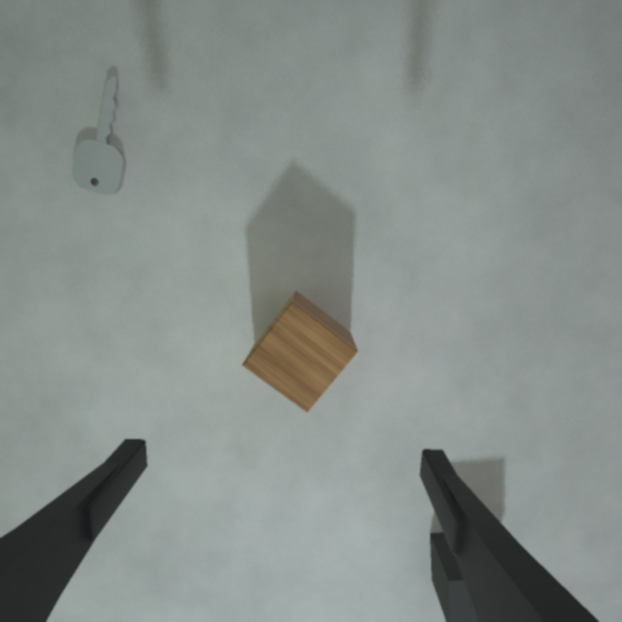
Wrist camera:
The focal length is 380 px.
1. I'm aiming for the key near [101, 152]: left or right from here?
From the hand's current position, the key near [101, 152] is to the left.
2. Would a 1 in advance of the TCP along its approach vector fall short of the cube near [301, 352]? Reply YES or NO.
YES.
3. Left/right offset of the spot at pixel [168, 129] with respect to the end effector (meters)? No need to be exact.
Lining my fingers up with the spot at pixel [168, 129] takes a sideways move of 0.06 m to the left.
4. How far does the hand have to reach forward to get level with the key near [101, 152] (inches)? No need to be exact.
For the fingertips to be even with the key near [101, 152], the arm must advance 3 in.
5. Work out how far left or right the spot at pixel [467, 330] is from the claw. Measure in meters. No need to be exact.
The side offset from the fingertips to the spot at pixel [467, 330] works out to 0.09 m to the right.
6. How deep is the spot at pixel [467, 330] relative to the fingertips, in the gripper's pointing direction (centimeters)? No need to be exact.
Along the tool axis, the spot at pixel [467, 330] sits beyond the tool tip by 8 cm.
